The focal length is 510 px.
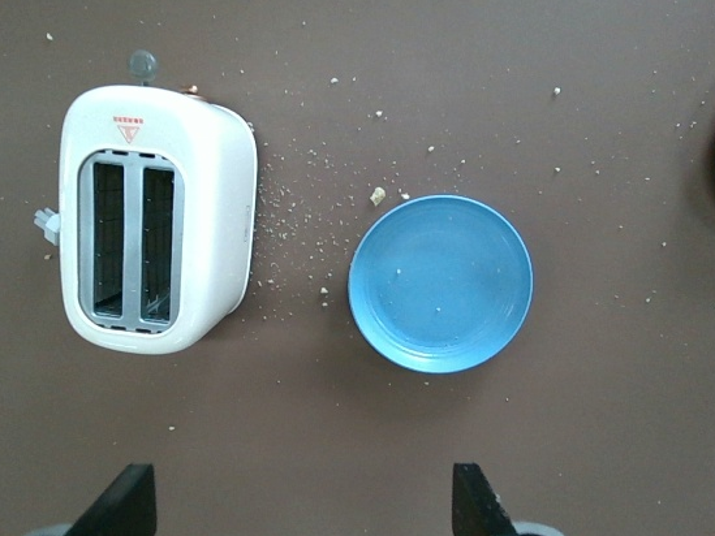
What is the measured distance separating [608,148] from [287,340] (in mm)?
408

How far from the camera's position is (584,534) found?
24.83 inches

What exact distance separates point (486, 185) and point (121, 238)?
0.370 meters

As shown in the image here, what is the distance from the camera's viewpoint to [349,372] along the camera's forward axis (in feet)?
1.952

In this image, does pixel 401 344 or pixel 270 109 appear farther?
pixel 401 344

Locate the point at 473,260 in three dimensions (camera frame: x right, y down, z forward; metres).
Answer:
(0.127, -0.007, 0.561)

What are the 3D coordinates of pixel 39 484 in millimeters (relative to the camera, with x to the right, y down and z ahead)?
(-417, 284, 631)

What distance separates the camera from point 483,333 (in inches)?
22.42

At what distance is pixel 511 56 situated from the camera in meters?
0.527

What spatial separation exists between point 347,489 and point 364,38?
1.726ft

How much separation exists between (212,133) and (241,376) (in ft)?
1.002

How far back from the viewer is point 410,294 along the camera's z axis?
57.1 centimetres

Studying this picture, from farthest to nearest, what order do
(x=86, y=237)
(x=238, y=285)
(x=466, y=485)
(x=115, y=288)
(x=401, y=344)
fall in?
(x=401, y=344)
(x=238, y=285)
(x=115, y=288)
(x=86, y=237)
(x=466, y=485)

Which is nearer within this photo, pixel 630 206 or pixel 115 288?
pixel 115 288

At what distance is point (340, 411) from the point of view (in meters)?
0.605

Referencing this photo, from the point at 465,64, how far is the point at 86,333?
44.7cm

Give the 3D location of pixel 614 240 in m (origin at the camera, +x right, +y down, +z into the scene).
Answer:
(0.280, -0.030, 0.560)

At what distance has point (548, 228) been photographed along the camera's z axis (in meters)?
0.559

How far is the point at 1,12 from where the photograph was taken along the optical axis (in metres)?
0.524

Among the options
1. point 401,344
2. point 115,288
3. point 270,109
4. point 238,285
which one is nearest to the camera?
point 115,288

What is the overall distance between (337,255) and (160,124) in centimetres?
24.4

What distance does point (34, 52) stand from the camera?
1.742 ft

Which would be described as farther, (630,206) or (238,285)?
(630,206)
